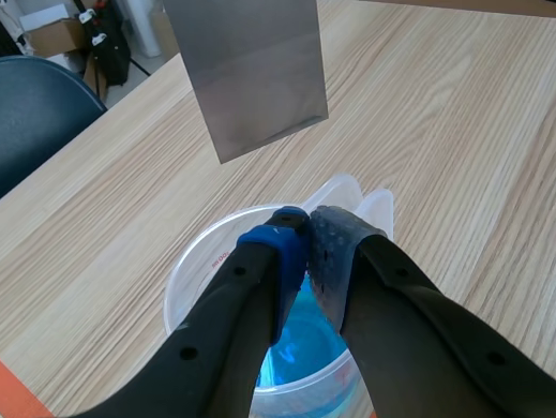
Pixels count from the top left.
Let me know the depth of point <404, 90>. 0.396 metres.
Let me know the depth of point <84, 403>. 0.247 metres.
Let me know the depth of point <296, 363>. 0.226 metres.
